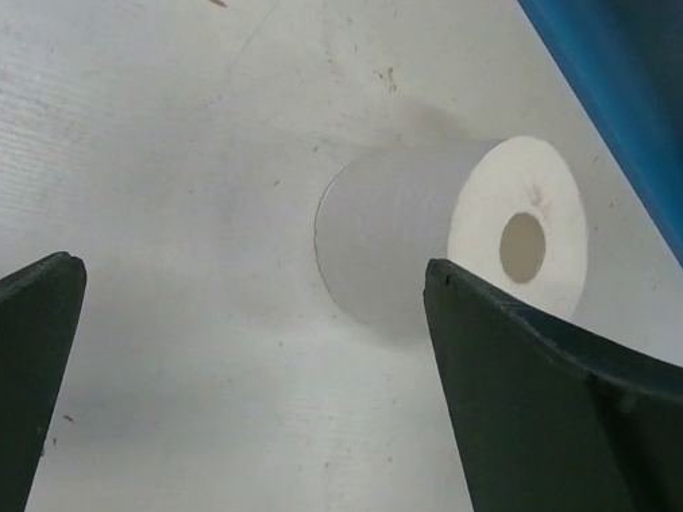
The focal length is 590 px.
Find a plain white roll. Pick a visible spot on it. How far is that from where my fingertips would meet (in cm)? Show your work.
Where the fingertips would meet: pixel (250, 268), depth: about 14.9 cm
Plain white roll: pixel (474, 204), depth: about 27.0 cm
Forward = object depth - fingertip depth = 27.0 - 14.9 = 12.1 cm
Right of the fingertips: about 9.9 cm
Down from the fingertips: about -1.6 cm
Distance = sqrt(forward^2 + right^2 + down^2) = sqrt(12.1^2 + 9.9^2 + (-1.6)^2) = 15.7 cm
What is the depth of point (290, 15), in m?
0.339
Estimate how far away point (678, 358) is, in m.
0.567
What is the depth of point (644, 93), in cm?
51.3
